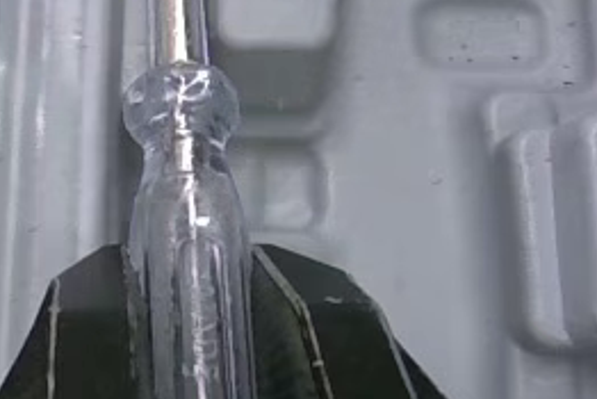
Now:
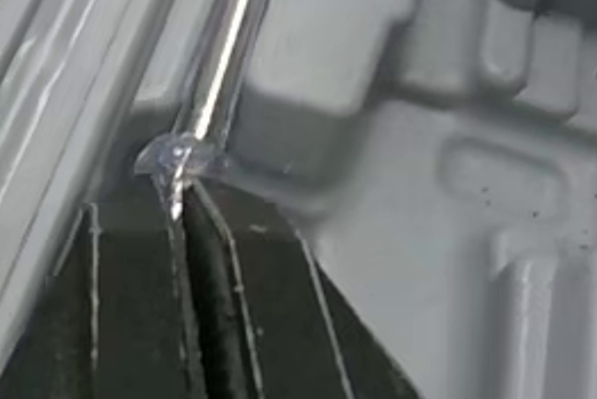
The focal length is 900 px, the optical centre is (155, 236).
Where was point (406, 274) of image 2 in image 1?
[412, 172]
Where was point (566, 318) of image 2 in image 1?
[567, 188]
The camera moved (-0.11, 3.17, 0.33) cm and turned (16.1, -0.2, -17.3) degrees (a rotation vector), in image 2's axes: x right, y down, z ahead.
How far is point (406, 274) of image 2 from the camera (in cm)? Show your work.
In image 1: (412, 172)
Lens distortion: small
With the camera's turn undone = (412, 172) rotated by (-16.1, 0.2, 17.3) degrees = (392, 508)
Parallax in y = 508 − 274 = 234 px
Pixels from centre = 508 − 236 = 272 px
Depth = (focal length × move down − pixels from centre × move ahead) ÷ parallax = (900 × 3.17 − 272 × 0.33) ÷ 234 = (2853 − 89.76) ÷ 234 = 2763.24 ÷ 234 = 11.8 cm
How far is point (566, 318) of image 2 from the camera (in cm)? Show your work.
In image 1: (567, 188)
Lens distortion: small
With the camera's turn undone = (567, 188) rotated by (-16.1, 0.2, 17.3) degrees = (546, 574)
Parallax in y = 574 − 318 = 256 px
Pixels from centre = 574 − 236 = 338 px
Depth = (focal length × move down − pixels from centre × move ahead) ÷ parallax = (900 × 3.17 − 338 × 0.33) ÷ 256 = (2853 − 111.54) ÷ 256 = 2741.46 ÷ 256 = 10.7 cm
